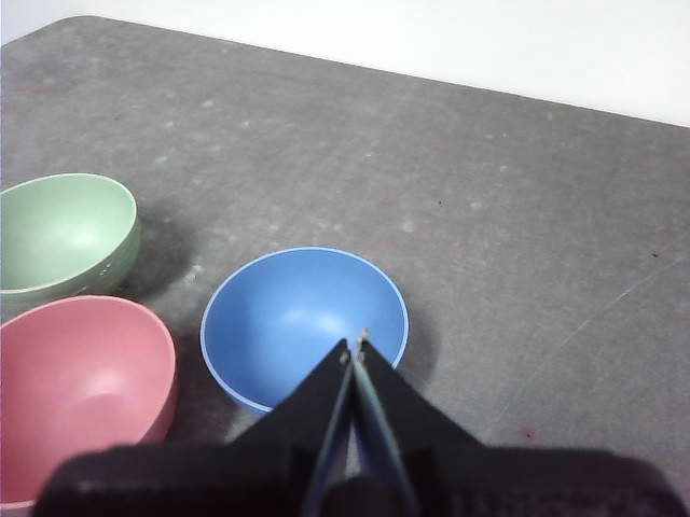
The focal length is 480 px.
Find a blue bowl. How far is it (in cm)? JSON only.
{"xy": [281, 311], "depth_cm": 42.0}
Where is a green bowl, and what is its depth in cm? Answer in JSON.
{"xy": [70, 225], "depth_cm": 48.1}
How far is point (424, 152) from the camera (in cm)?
62.8
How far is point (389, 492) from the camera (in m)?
0.079
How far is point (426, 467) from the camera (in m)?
0.061
